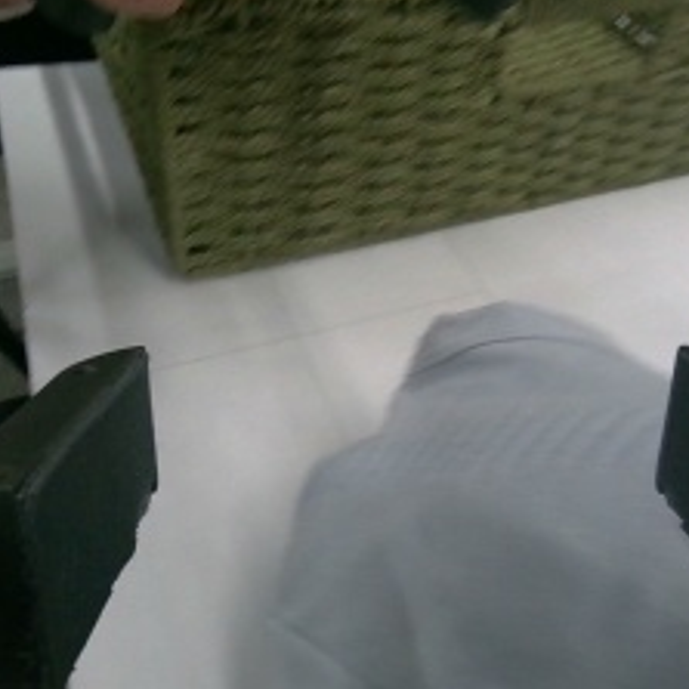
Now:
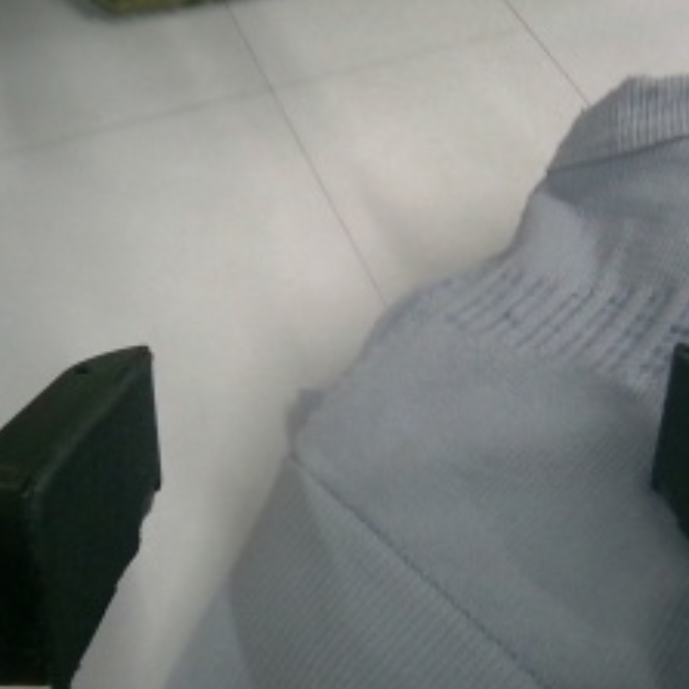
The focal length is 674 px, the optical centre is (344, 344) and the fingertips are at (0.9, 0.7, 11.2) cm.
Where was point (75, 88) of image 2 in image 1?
[159, 332]
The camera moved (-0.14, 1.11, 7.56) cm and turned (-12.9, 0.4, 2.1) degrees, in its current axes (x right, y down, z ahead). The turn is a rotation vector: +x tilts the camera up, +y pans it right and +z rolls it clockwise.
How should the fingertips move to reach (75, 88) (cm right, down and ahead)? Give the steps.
In image 1: (159, 332)
Lens distortion: small
With the camera's turn undone = (159, 332) rotated by (12.9, -0.4, -2.1) degrees = (145, 184)
Shift in y = 184 − 88 = 96 px
Pixels from centre = 184 − 344 = -160 px
Depth = (focal length × move down − pixels from centre × move ahead) ÷ shift = (674 × 1.11 − (-160) × 7.56) ÷ 96 = (748.14 − (-1209.6)) ÷ 96 = 1957.74 ÷ 96 = 20.4 cm
Right of the camera = (x − centre x) × depth ÷ focal length = (75 − 344) × 20.4 ÷ 674 = -8.1 cm
Down from the camera = (y − centre y) × depth ÷ focal length = (88 − 344) × 20.4 ÷ 674 = -7.7 cm
Offset = (right, down, depth) − fingertips = (-8.1, -7.7, 20.4) − (0.9, 0.7, 11.2) = (-9.0, -8.4, 9.2) cm
Is that point where the fingertips would close? no
